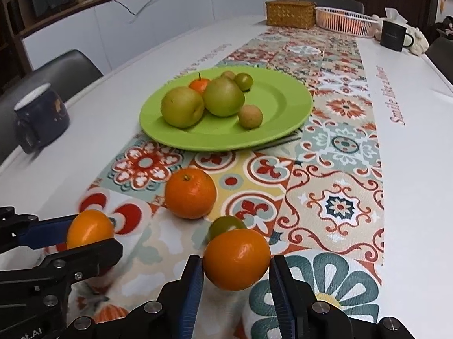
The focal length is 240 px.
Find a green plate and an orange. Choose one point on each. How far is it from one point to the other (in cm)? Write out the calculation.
Green plate: at (283, 100), depth: about 29.5 cm
Orange: at (235, 258), depth: about 10.9 cm
Difference in the image plane: about 16.6 cm
Depth difference = 29.5 - 10.9 = 18.6 cm
Straight-line distance = sqrt(difference in the image plane^2 + depth difference^2) = sqrt(16.6^2 + 18.6^2) = 24.9 cm
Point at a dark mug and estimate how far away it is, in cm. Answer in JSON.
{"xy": [43, 120], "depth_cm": 28.0}
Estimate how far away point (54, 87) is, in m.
0.42
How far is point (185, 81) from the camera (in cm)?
34.1
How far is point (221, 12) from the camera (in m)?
1.59
